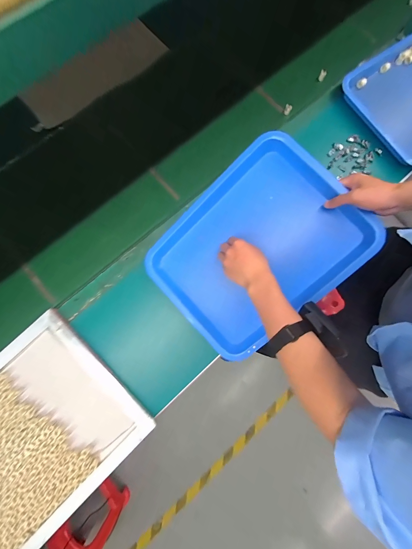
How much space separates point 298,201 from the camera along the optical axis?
0.518m

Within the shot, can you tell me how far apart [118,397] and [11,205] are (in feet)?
2.002

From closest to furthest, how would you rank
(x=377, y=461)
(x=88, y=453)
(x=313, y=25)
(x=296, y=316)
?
(x=377, y=461) → (x=296, y=316) → (x=88, y=453) → (x=313, y=25)

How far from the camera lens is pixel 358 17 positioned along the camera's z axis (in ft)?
2.841

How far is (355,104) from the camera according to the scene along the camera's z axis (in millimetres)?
675

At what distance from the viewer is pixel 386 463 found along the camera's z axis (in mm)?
216

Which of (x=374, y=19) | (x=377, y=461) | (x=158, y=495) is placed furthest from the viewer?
(x=158, y=495)

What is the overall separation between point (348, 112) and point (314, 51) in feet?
0.892

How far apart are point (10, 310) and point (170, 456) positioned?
162.0cm

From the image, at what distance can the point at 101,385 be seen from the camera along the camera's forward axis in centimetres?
53.6

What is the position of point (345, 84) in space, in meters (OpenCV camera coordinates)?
(0.400, -0.546, 0.662)

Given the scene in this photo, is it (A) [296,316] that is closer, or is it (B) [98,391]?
(A) [296,316]

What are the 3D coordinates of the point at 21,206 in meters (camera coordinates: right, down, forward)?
(-0.538, -0.199, 0.675)

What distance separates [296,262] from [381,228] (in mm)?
173

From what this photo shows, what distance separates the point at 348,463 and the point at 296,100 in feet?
3.745

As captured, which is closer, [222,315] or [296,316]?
[296,316]

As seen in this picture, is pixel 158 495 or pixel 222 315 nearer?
pixel 222 315

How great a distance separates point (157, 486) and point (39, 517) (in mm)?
1355

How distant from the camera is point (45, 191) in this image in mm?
699

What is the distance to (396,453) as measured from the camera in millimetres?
211

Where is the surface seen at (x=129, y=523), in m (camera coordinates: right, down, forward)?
(-0.427, 1.391, 1.288)

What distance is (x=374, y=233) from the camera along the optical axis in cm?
45.6

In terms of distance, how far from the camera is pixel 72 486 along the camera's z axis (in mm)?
497
